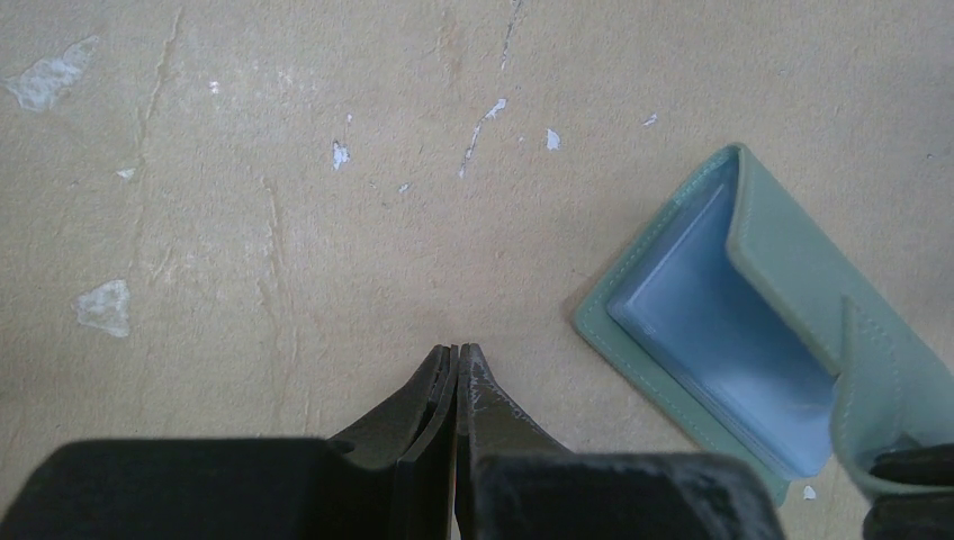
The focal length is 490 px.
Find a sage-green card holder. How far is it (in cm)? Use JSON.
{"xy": [734, 315], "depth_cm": 14.7}
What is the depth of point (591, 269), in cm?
16.8
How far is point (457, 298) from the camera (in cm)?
16.2
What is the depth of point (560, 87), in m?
0.17
